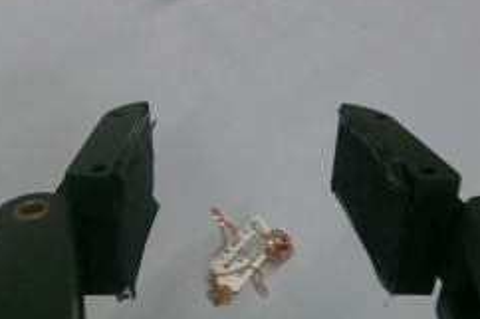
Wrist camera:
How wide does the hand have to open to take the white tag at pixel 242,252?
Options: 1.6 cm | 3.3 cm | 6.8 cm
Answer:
1.6 cm
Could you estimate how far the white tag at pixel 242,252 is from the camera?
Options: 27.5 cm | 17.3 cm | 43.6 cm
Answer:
17.3 cm
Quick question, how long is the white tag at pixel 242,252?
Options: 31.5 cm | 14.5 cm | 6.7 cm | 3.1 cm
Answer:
3.1 cm
